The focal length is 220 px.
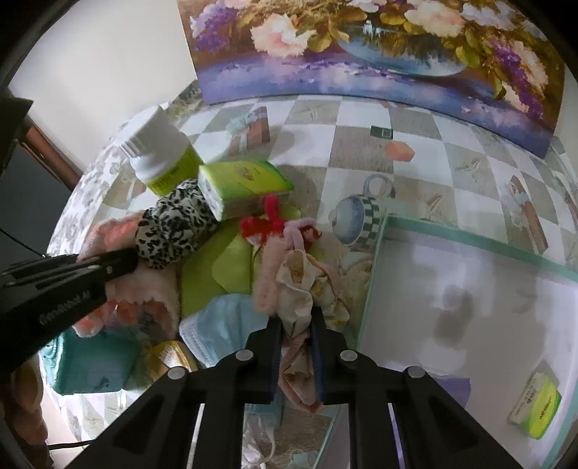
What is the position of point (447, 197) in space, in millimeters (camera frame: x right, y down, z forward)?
(139, -51, 159)

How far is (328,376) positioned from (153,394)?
0.196 feet

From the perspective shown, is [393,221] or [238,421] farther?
[393,221]

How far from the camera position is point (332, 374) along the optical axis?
2.73 inches

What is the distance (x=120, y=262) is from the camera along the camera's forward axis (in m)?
0.118

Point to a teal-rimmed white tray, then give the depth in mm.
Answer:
(469, 241), 122 mm

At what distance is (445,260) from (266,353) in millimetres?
142

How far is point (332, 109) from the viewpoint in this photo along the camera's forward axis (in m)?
0.230

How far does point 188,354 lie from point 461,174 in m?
0.290

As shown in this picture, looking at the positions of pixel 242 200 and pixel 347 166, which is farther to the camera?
pixel 347 166

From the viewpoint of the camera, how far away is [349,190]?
0.180 meters

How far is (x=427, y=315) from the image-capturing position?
0.421 ft

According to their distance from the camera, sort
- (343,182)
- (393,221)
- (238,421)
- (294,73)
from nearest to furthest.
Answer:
(238,421), (393,221), (343,182), (294,73)

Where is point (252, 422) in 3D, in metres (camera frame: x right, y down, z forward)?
(-0.029, 0.121, 0.125)

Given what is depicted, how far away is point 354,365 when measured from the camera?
0.230 feet

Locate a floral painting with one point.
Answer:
(379, 58)

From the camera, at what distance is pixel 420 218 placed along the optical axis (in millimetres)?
159

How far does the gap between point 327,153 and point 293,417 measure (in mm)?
228

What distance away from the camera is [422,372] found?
0.061 meters
